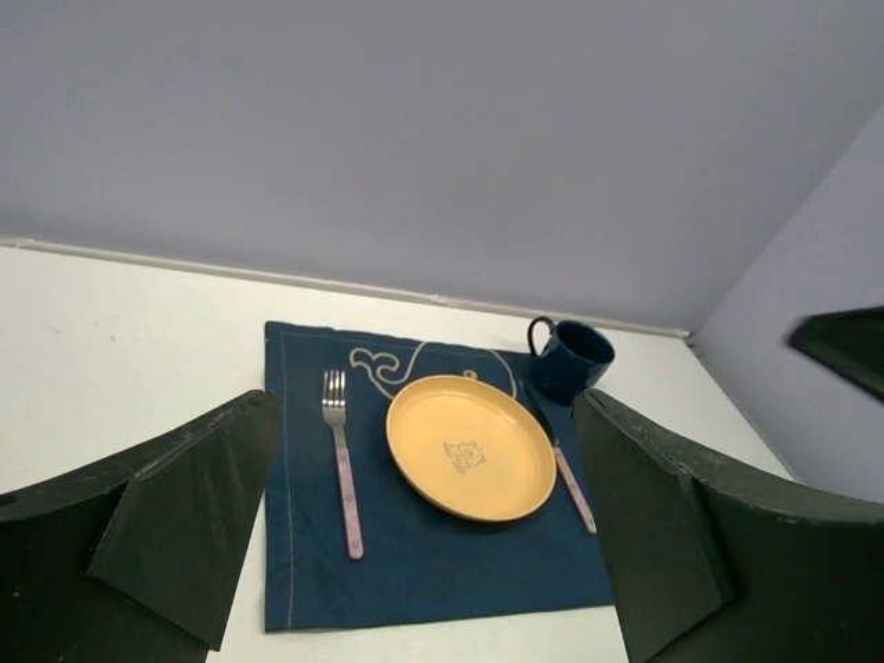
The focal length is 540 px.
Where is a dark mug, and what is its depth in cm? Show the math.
Position in the image: (575, 358)
Opposite edges: (533, 382), (589, 326)
Size in pixels = sqrt((589 - 533)^2 + (382 - 326)^2) = 79 px
Real size: about 11.1 cm
Depth = focal length * real size / size in pixels = 540 * 11.1 / 79 = 75.9 cm
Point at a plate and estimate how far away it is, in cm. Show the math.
Position in the image: (471, 449)
Opposite edges: (390, 409), (552, 489)
Size in pixels = sqrt((552 - 390)^2 + (489 - 409)^2) = 181 px
Real size: about 19.9 cm
Depth = focal length * real size / size in pixels = 540 * 19.9 / 181 = 59.4 cm
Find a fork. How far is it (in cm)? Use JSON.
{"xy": [336, 379], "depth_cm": 63.0}
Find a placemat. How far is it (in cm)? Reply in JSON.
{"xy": [434, 565], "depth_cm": 49.3}
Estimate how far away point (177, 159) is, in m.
0.633
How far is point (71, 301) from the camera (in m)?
0.585
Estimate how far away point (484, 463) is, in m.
0.605
